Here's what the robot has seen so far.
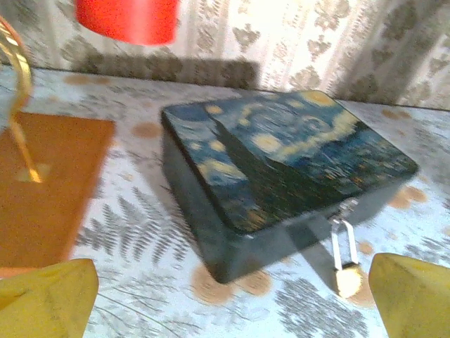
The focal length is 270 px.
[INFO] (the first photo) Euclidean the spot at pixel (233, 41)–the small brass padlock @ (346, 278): 42 centimetres
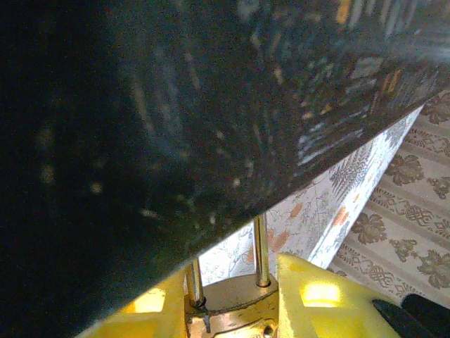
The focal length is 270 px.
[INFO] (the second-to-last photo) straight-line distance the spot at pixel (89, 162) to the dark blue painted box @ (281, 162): 22 centimetres
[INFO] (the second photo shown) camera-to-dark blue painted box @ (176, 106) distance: 4 centimetres
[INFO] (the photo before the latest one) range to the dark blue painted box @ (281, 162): 26 centimetres
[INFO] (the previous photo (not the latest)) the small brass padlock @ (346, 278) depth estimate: 26 centimetres
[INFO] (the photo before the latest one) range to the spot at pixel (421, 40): 53 centimetres
